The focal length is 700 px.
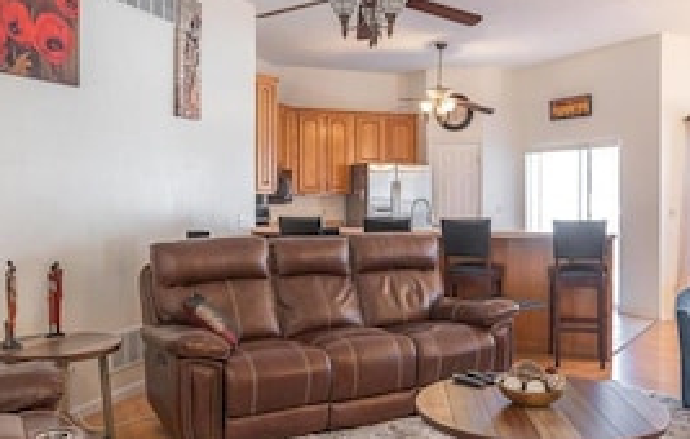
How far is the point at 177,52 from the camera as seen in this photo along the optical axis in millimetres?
4953

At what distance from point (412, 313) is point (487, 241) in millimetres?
1254

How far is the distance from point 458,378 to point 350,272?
1507mm

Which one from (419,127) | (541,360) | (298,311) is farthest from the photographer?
(419,127)

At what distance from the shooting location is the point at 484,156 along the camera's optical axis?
852cm

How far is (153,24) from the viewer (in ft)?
15.4

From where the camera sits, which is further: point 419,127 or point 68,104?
point 419,127

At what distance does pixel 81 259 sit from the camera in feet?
13.6

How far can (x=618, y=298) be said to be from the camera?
731cm

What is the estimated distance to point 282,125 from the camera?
8.14 m

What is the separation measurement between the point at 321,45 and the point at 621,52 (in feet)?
10.3

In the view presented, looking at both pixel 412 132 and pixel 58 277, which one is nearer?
pixel 58 277

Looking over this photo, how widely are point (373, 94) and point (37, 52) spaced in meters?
5.55

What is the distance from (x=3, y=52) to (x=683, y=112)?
6.02 meters

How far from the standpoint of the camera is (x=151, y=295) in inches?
152

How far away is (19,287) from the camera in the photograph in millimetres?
3702

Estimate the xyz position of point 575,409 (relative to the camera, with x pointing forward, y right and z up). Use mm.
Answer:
(2657, 894, -735)

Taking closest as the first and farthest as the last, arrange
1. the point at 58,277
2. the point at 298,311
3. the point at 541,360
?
the point at 58,277 → the point at 298,311 → the point at 541,360

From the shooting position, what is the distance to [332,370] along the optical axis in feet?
12.0

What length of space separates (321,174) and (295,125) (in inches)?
25.6

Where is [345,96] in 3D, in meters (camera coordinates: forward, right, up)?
(8.75, 0.02, 1.52)

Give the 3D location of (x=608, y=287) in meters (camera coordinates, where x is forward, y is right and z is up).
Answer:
(5.25, 2.03, -0.53)

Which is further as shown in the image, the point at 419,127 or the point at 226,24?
the point at 419,127
